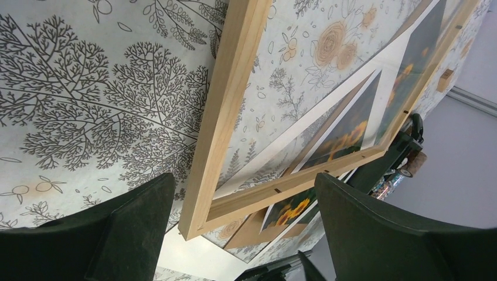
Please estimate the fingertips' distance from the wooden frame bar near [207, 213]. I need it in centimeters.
About 7.0 centimeters.
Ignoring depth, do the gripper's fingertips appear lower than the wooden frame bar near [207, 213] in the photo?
No.
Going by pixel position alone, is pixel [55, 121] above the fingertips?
Yes.
